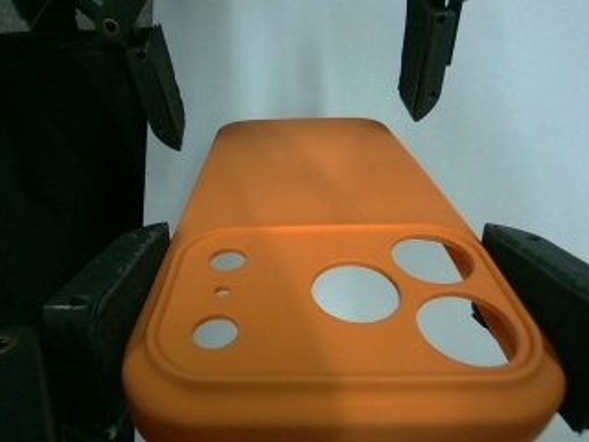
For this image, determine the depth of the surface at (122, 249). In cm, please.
7.7 centimetres.
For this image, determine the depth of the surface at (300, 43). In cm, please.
26.4 centimetres.
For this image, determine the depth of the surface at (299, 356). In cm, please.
6.3 centimetres.
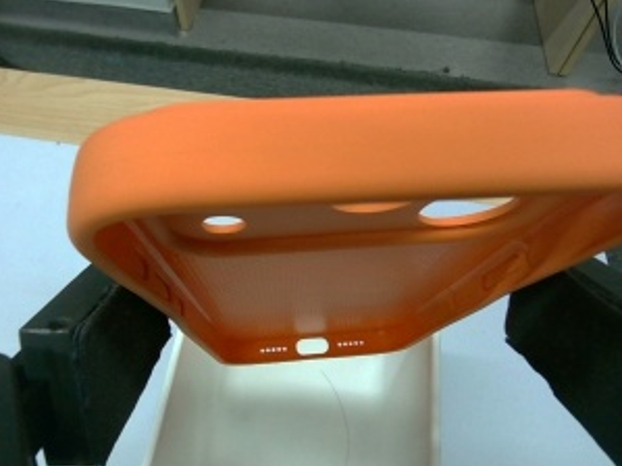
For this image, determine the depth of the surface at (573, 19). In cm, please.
134.3 centimetres.
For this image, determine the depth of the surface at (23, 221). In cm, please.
30.1 centimetres.
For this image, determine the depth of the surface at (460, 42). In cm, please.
149.6 centimetres.
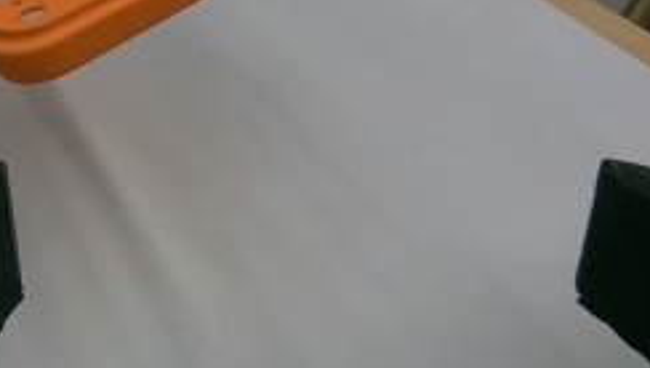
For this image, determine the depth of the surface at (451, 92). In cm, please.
35.9 centimetres.
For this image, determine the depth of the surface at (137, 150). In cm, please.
26.9 centimetres.
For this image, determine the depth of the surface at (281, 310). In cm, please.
23.1 centimetres.
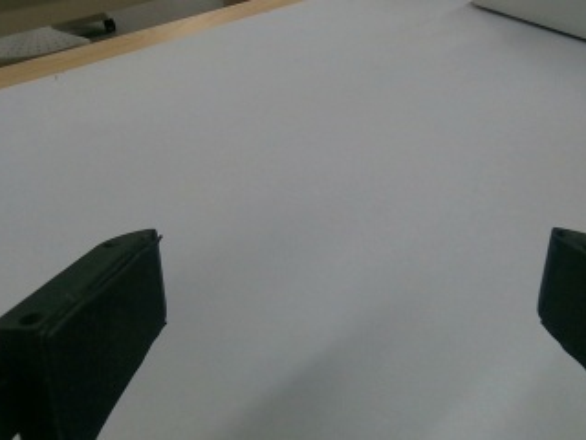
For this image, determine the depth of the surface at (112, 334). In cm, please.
7.2 centimetres.
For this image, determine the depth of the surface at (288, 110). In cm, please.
27.9 centimetres.
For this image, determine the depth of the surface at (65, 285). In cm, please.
6.9 centimetres.
